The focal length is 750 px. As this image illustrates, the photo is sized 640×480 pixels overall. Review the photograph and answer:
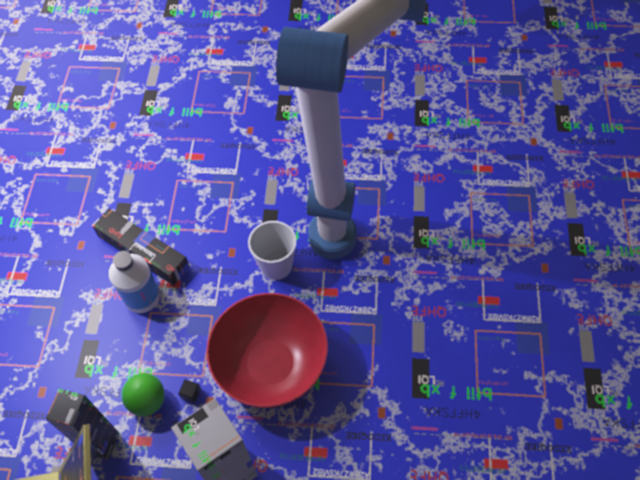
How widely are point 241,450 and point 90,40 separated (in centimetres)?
101.6

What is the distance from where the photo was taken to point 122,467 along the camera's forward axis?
1160 mm

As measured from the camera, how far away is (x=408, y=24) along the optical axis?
1.62 m

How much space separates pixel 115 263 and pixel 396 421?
1.667ft

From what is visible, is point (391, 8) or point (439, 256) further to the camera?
point (439, 256)

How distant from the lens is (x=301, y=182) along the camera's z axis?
141.8 centimetres

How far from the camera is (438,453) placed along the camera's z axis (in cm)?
115.7

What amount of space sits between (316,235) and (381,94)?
0.37m

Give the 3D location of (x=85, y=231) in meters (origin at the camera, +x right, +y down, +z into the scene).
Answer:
(-0.429, -0.016, 1.377)

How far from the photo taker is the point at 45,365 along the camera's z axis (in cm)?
124.8

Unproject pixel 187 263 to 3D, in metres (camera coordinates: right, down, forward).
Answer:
(-0.232, 0.041, 1.316)

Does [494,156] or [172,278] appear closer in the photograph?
[172,278]

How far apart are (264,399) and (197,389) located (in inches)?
4.29

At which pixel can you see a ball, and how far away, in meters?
(142, 394), 1.151 meters

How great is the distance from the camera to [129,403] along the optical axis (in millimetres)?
1154

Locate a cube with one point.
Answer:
(189,391)

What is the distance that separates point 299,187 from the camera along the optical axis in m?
1.41

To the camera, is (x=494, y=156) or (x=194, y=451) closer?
(x=194, y=451)

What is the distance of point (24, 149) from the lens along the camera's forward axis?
1476 millimetres
